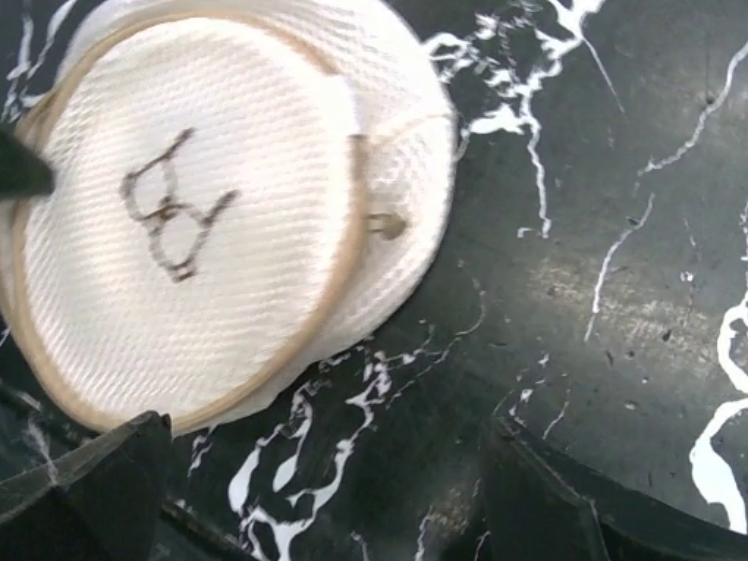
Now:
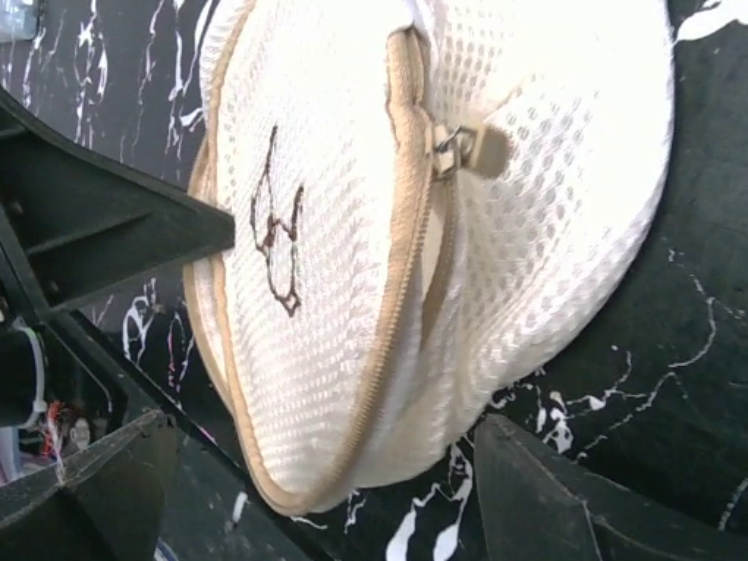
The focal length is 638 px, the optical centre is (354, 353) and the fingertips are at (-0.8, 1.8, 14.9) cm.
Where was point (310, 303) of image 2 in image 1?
[211, 277]
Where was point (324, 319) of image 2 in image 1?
[231, 291]
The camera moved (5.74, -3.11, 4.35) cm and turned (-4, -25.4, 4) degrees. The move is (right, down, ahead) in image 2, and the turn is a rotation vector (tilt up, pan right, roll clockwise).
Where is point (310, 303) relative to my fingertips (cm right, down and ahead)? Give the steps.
In image 1: (211, 277)
Lens distortion: small
Corrected for the turn = (211, 277) rotated by (4, 25.4, -4) degrees = (492, 231)
Parallax in x = 492 − 310 = 182 px
Pixels from centre = 492 − 354 = 138 px
Depth = (focal length × move right − pixels from centre × move ahead) ÷ parallax = (638 × 5.74 − 138 × 4.35) ÷ 182 = (3662.12 − 600.3) ÷ 182 = 3061.82 ÷ 182 = 16.8 cm
Right of the camera = (x − centre x) × depth ÷ focal length = (310 − 354) × 16.8 ÷ 638 = -1.2 cm
Down from the camera = (y − centre y) × depth ÷ focal length = (303 − 353) × 16.8 ÷ 638 = -1.3 cm
From the fingertips = (right, down, depth) − fingertips = (-1.2, -1.3, 16.8) − (-0.8, 1.8, 14.9) = (-0.4, -3.1, 1.9) cm
If I closed now, would that point be between the fingertips? no
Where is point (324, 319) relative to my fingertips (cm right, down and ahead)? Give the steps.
In image 1: (231, 291)
Lens distortion: small
Corrected for the turn = (231, 291) rotated by (4, 25.4, -4) degrees = (513, 243)
Parallax in x = 513 − 324 = 189 px
Pixels from centre = 513 − 354 = 159 px
Depth = (focal length × move right − pixels from centre × move ahead) ÷ parallax = (638 × 5.74 − 159 × 4.35) ÷ 189 = (3662.12 − 691.65) ÷ 189 = 2970.47 ÷ 189 = 15.7 cm
Right of the camera = (x − centre x) × depth ÷ focal length = (324 − 354) × 15.7 ÷ 638 = -0.7 cm
Down from the camera = (y − centre y) × depth ÷ focal length = (319 − 353) × 15.7 ÷ 638 = -0.8 cm
From the fingertips = (right, down, depth) − fingertips = (-0.7, -0.8, 15.7) − (-0.8, 1.8, 14.9) = (0.1, -2.6, 0.8) cm
If I closed now, would that point be between the fingertips? no
